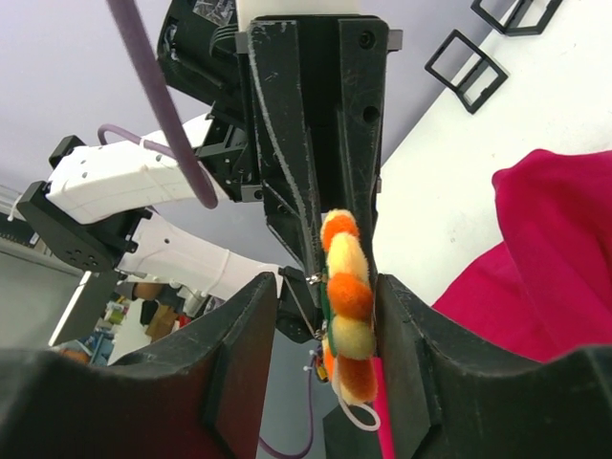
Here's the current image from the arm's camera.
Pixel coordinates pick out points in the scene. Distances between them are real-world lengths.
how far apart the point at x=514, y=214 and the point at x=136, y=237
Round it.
approx. 39 centimetres
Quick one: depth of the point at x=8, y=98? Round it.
approx. 68 centimetres
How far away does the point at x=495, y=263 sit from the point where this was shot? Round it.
approx. 43 centimetres
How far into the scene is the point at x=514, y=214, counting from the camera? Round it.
approx. 28 centimetres
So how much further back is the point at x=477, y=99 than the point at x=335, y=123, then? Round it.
approx. 37 centimetres
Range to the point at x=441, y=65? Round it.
approx. 66 centimetres
